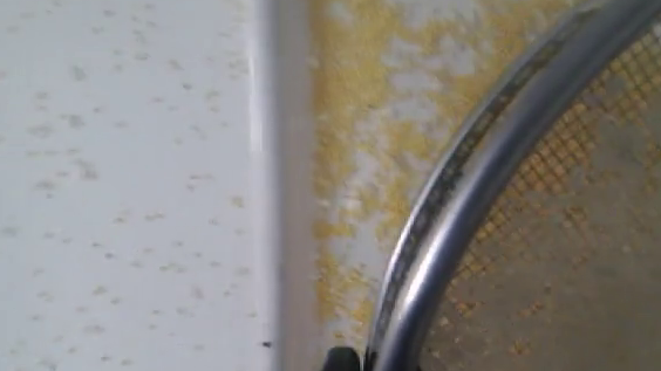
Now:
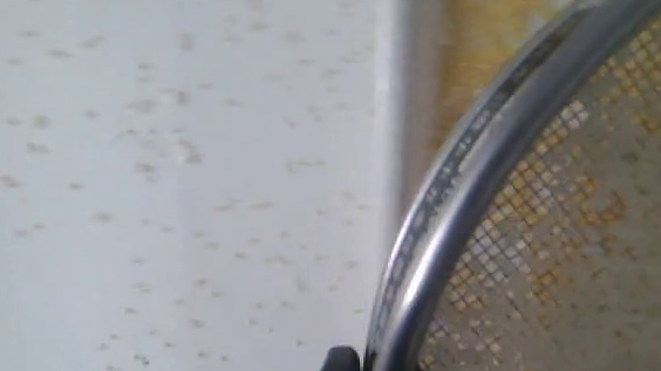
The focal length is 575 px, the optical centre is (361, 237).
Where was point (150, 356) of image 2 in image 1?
[55, 361]
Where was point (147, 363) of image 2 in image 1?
[52, 368]
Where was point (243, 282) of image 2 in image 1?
[140, 290]
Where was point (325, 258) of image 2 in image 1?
[217, 265]
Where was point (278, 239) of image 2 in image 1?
[172, 248]
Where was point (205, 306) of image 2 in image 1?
[105, 312]
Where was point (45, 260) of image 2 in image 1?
out of view
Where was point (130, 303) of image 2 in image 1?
[34, 311]
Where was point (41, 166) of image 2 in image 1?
out of view
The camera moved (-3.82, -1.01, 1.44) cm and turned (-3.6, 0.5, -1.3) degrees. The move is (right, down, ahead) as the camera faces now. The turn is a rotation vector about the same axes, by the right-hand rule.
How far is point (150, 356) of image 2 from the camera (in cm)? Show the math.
Match in image 1: (55, 361)
Lens distortion: small
Corrected for the turn = (55, 361) rotated by (3.6, -0.5, 1.3) degrees = (50, 317)
Shift in x = 50 - 150 = -100 px
Pixels from centre = 50 - 361 = -311 px
Depth = (focal length · move right - pixels from centre · move ahead) / shift = (575 · (-3.82) - (-311) · 1.44) / (-100) = (-2196.5 - (-447.84)) / (-100) = -1748.66 / (-100) = 17.5 cm
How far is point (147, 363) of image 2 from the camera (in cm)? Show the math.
Match in image 1: (52, 368)
Lens distortion: small
Corrected for the turn = (52, 368) rotated by (3.6, -0.5, 1.3) degrees = (47, 324)
Shift in x = 47 - 147 = -100 px
Pixels from centre = 47 - 361 = -314 px
Depth = (focal length · move right - pixels from centre · move ahead) / shift = (575 · (-3.82) - (-314) · 1.44) / (-100) = (-2196.5 - (-452.16)) / (-100) = -1744.34 / (-100) = 17.4 cm
